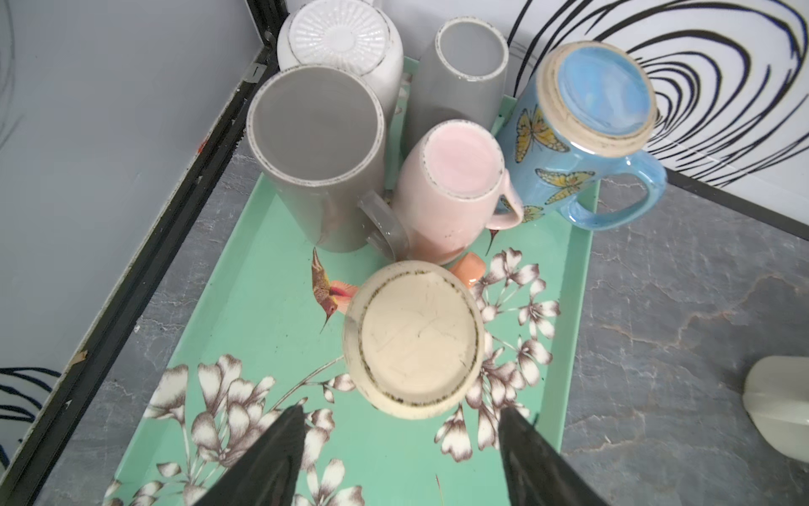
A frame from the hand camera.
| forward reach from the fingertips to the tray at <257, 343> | 11.9 cm |
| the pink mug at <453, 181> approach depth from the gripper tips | 10.7 cm |
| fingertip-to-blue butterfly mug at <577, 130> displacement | right 11.0 cm / up 7.5 cm / forward 12.4 cm |
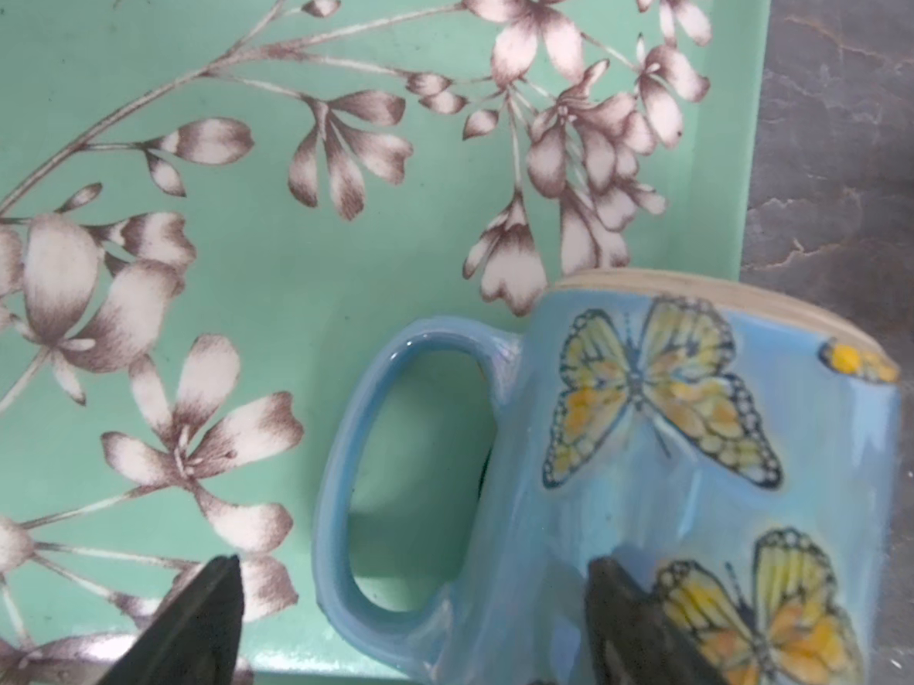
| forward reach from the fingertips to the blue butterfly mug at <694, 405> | 1.7 cm |
